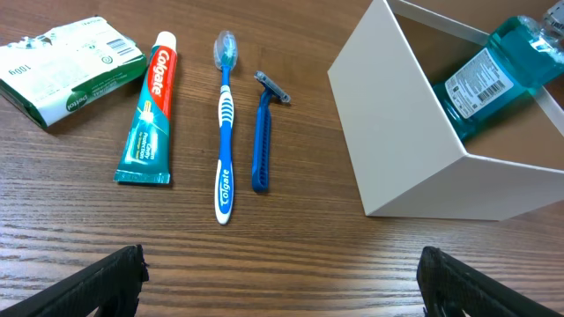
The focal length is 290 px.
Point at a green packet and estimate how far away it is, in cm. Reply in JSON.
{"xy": [63, 67], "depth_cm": 18.8}
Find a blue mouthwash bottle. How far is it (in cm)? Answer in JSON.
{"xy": [517, 62], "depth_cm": 27.8}
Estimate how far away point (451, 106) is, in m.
0.335
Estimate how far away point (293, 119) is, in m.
0.282
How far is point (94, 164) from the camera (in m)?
0.190
